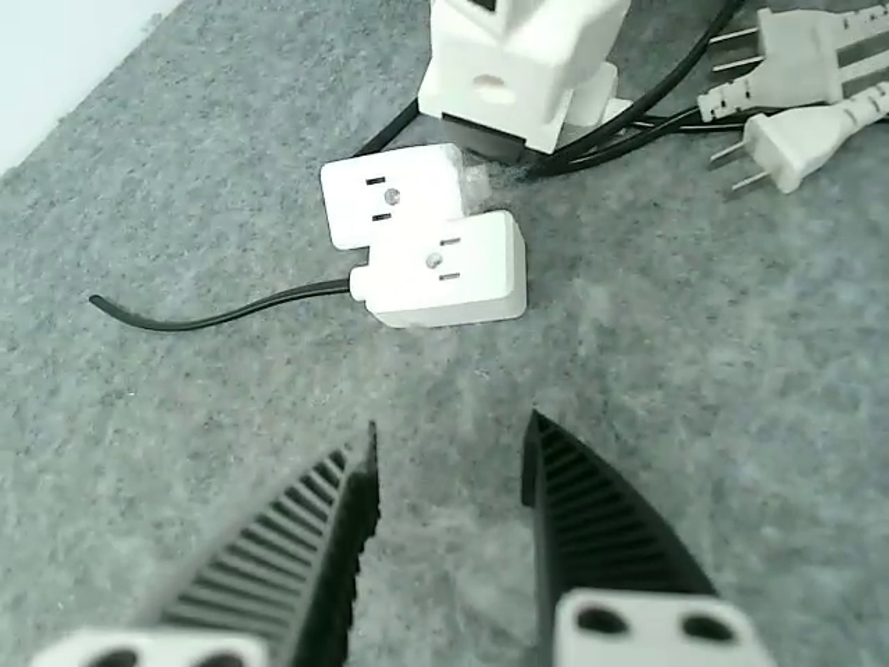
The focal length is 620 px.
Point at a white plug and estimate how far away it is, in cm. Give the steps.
Location: (454, 271)
Edge pixels: (351, 282), (523, 262)
Size in the image = sqrt((523 - 351)^2 + (282 - 262)^2) = 173 px
True size: about 5.8 cm
Depth = focal length * true size / size in the image = 620 * 5.8 / 173 = 20.8 cm
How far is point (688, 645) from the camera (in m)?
0.070
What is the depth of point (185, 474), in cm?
21.9
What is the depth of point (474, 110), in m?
0.167
